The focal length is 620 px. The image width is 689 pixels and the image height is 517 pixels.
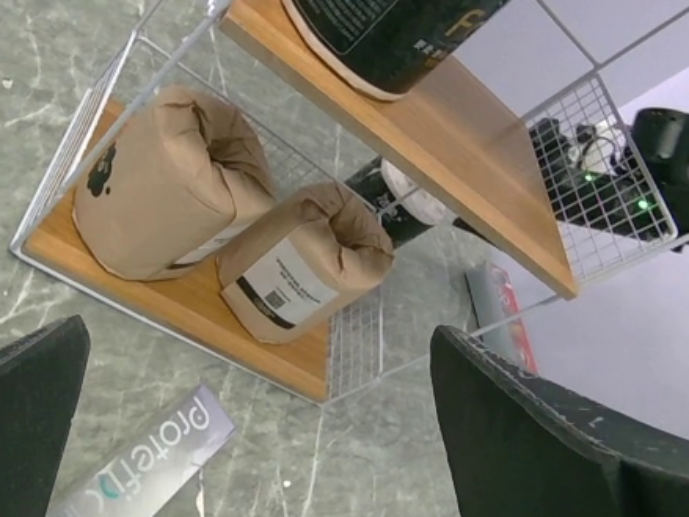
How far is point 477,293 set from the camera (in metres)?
0.905

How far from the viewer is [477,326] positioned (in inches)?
34.89

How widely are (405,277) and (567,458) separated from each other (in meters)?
0.717

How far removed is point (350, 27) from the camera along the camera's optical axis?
0.307 meters

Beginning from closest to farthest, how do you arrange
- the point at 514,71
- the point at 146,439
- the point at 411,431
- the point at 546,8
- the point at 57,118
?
the point at 146,439, the point at 57,118, the point at 411,431, the point at 546,8, the point at 514,71

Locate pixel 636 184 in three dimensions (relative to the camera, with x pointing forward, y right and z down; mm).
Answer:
(598, 269, -68)

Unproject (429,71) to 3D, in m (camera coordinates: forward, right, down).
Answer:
(0.339, 0.045, -0.101)

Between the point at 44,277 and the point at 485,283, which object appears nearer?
the point at 44,277

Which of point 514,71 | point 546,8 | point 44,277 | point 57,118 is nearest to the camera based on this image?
point 44,277

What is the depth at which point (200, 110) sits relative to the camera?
16.16 inches

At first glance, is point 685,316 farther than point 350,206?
Yes

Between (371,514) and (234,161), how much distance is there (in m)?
0.339

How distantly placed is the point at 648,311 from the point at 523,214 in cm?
57.3

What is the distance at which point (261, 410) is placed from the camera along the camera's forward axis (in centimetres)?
51.4

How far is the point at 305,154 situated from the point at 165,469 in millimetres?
463

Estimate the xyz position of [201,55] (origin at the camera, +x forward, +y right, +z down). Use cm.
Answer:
(69.2, -16.4, -23.2)

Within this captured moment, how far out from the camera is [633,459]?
0.074 m

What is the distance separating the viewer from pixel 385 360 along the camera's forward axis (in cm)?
68.1

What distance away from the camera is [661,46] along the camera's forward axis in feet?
3.070

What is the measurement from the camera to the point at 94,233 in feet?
1.409

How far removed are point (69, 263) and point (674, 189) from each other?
1.676 feet

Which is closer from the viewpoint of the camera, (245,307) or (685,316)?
(245,307)
